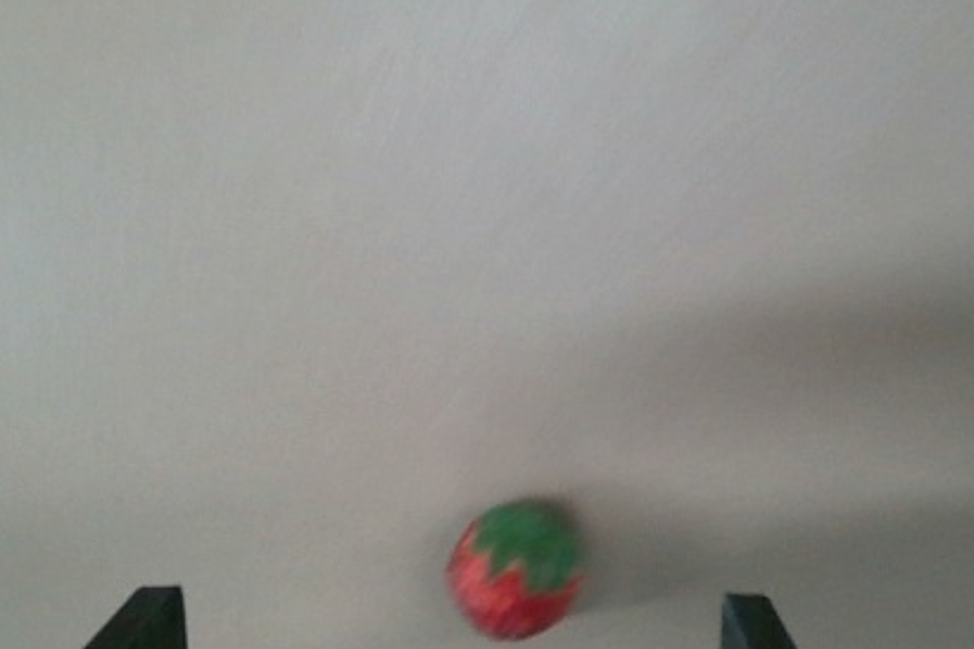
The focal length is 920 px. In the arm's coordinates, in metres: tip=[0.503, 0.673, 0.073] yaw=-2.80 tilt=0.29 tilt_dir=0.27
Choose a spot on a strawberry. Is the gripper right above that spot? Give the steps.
Strawberry: pixel (516, 569)
Where the gripper would land: (560, 484)
Gap right in the picture ≈ -0.007 m
Gap up in the picture ≈ -0.017 m
Picture right, in the arm's axes = (cos(yaw), sin(yaw)) = (cos(-2.80), sin(-2.80)) = (-0.942, -0.335)
Picture up, in the arm's axes = (-sin(yaw), cos(yaw)) = (0.335, -0.942)
Move = gap right · picture right + gap up · picture up = -0.007 · (-0.942, -0.335) + (-0.017) · (0.335, -0.942) = (0.001, 0.018) m
New position = tip + move = (0.503, 0.673) + (0.001, 0.018) = (0.504, 0.691) m
Distance to move = √(0.001² + 0.018²) = 0.018 m
Lined up (within 0.02 m)? 0.018 < 0.02, so yes
